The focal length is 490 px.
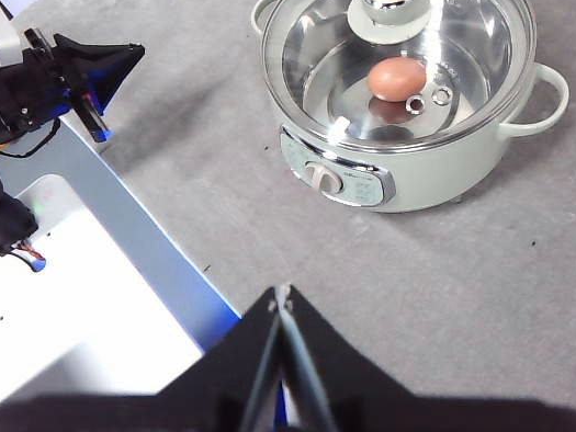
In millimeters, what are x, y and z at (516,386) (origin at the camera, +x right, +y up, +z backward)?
(196, -147, -434)

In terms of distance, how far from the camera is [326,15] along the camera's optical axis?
512mm

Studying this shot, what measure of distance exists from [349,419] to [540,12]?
655mm

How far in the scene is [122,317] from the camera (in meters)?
0.52

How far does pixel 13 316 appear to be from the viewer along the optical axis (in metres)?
0.54

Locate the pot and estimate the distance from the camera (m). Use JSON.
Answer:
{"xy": [438, 179], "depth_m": 0.437}

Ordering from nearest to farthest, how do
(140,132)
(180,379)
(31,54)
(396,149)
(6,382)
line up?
(180,379) → (396,149) → (31,54) → (6,382) → (140,132)

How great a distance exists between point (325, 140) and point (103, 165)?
0.32 meters

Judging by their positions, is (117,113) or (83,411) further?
(117,113)

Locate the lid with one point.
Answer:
(401, 45)

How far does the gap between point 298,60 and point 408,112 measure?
0.13m

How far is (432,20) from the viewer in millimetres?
497

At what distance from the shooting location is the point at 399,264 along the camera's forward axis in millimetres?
494

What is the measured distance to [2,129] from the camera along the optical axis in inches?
17.49

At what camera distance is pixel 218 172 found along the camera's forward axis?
574 mm

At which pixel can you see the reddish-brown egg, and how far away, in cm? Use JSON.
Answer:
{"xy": [396, 78], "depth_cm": 47.7}

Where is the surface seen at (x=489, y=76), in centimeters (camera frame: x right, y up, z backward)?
(18.8, 13.1, -46.3)

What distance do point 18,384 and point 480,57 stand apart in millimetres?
565

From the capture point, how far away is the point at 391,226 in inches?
20.15

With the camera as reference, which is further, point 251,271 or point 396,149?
point 251,271
